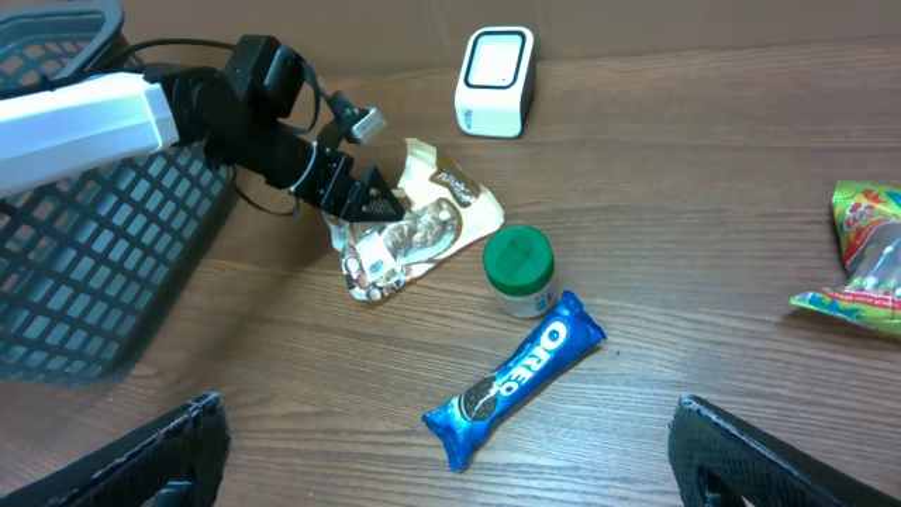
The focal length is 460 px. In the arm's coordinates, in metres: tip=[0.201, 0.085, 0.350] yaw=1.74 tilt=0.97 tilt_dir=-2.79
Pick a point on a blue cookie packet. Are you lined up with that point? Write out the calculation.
Blue cookie packet: at (568, 333)
Where the gripper would land if it went straight down: (553, 489)
Gap right in the image: about 0.028 m
Gap up in the image: about 0.129 m
Image right, in the arm's axes = (cos(yaw), sin(yaw)) = (cos(1.74), sin(1.74)) = (-0.168, 0.986)
Image up, in the arm's axes = (-sin(yaw), cos(yaw)) = (-0.986, -0.168)
Move = gap right * image right + gap up * image up = 0.028 * (-0.168, 0.986) + 0.129 * (-0.986, -0.168) = (-0.132, 0.006) m
New position = tip + move = (0.201, 0.085) + (-0.132, 0.006) = (0.069, 0.091) m
Length of the move = sqrt((-0.132)^2 + 0.006^2) = 0.132 m
Lined up (within 0.02 m)? 0.132 >= 0.02, so no
